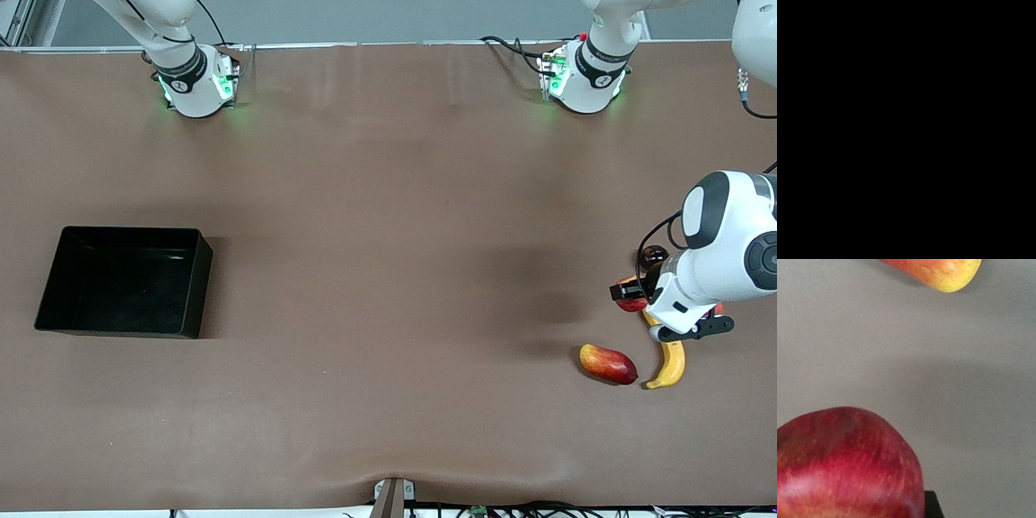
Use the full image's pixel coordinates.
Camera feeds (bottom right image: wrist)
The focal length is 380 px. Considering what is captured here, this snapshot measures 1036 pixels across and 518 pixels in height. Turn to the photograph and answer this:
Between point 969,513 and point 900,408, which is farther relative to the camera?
point 969,513

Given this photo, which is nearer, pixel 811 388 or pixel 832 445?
pixel 832 445

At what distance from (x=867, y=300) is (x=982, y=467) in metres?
0.174

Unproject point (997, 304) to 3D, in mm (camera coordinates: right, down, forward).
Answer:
(66, -62, 292)

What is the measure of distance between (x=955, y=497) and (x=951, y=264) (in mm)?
209

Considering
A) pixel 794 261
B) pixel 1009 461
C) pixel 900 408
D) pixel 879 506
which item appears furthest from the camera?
pixel 1009 461

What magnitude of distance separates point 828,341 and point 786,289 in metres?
0.051

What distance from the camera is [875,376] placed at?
0.306m

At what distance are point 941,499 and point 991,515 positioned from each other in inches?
1.89

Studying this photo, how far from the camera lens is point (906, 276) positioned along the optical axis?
281mm

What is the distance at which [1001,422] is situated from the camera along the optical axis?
0.327 metres

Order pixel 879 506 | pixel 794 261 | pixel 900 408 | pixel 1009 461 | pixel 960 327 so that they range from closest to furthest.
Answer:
pixel 879 506 → pixel 794 261 → pixel 960 327 → pixel 900 408 → pixel 1009 461

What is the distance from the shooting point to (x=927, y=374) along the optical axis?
30.9 cm

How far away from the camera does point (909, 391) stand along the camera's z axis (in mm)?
313

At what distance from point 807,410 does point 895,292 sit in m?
0.121

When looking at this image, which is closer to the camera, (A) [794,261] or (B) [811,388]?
(A) [794,261]

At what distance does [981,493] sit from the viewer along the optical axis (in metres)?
0.351

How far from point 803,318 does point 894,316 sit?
0.229 feet

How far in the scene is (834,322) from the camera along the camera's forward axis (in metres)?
0.289

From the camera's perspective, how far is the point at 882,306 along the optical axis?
287 mm

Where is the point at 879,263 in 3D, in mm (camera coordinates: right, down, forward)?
(-20, -91, 276)

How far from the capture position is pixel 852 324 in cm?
29.1

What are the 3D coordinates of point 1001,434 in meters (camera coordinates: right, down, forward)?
(0.077, 0.038, 0.331)
